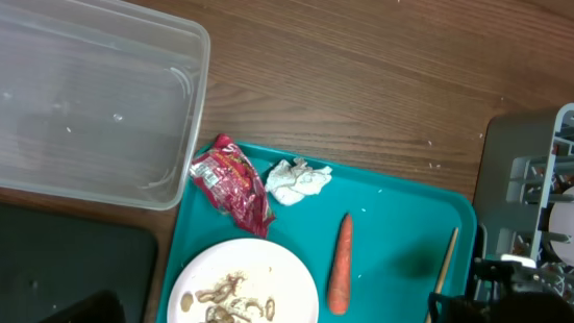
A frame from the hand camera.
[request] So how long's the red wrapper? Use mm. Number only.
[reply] 117
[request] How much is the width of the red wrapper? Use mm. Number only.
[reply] 65
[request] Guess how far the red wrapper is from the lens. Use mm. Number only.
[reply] 409
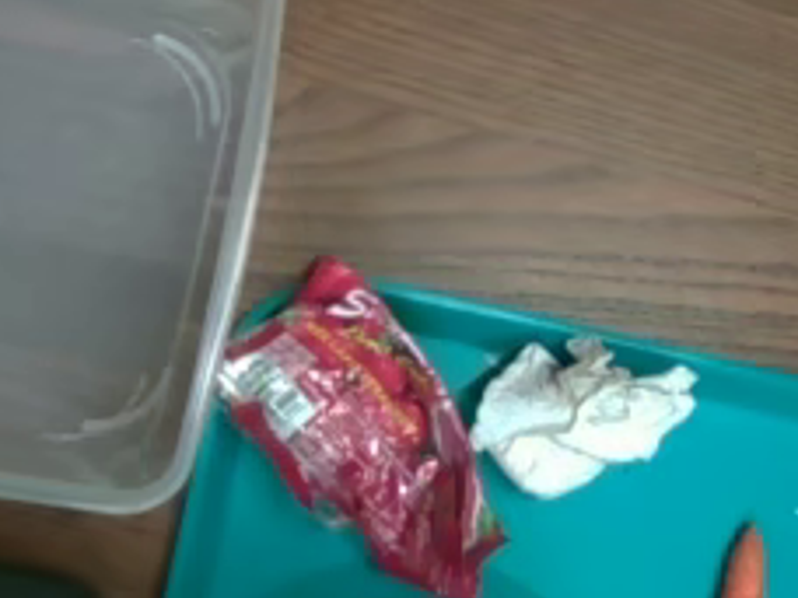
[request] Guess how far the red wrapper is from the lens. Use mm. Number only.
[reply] 407
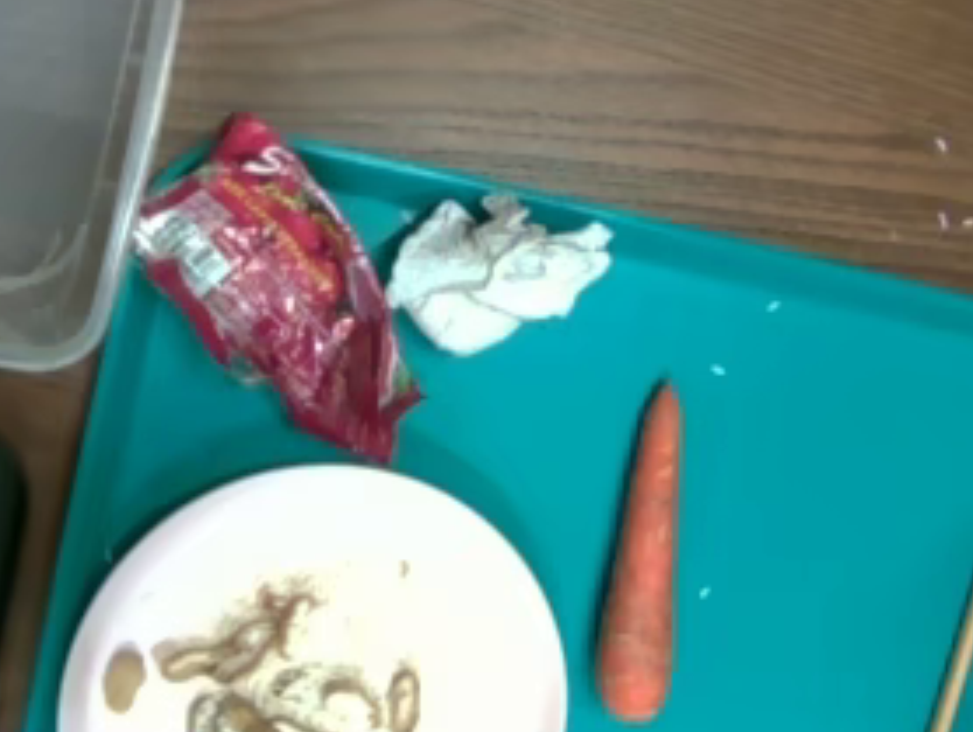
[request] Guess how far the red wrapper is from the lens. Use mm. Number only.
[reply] 408
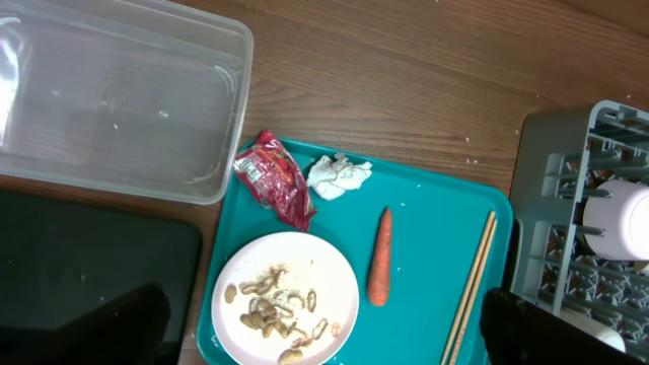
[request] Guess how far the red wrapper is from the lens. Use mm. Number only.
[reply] 407
